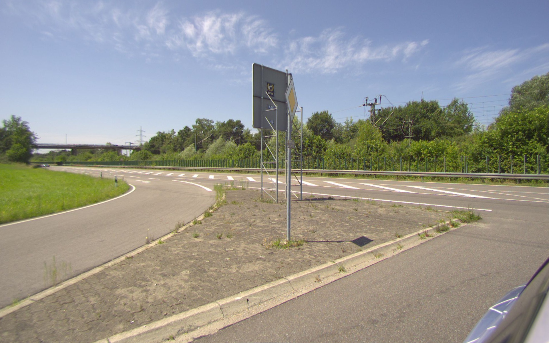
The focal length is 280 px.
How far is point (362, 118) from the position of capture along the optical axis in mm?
71240

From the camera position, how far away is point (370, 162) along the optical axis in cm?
2849

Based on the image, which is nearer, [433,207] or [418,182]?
[433,207]

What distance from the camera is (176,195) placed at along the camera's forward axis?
1496 centimetres

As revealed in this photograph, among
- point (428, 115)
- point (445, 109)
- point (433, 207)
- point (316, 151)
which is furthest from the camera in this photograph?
point (445, 109)

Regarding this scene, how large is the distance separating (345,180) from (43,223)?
66.7 feet

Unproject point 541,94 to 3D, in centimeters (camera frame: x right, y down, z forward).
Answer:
(4430, -1163, 4635)

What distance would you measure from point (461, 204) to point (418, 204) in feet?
5.30

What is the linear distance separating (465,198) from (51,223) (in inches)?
621

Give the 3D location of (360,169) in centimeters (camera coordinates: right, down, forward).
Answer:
(916, 11, 2897)

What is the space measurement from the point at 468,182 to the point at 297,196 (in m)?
14.2

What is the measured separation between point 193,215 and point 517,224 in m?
9.03

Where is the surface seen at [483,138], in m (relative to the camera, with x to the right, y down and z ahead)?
(17.03, -2.33, 22.75)

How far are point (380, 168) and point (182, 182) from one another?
58.4 feet

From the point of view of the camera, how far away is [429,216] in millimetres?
8250

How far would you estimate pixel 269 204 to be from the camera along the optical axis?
10.4 meters

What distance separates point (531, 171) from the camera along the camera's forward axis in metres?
20.1

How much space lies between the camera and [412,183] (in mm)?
20595

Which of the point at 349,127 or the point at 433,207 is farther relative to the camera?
the point at 349,127

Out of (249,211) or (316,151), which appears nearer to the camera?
(249,211)

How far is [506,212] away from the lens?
9565mm

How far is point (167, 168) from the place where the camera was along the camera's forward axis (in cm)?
5584

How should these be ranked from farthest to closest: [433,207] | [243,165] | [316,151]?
1. [243,165]
2. [316,151]
3. [433,207]
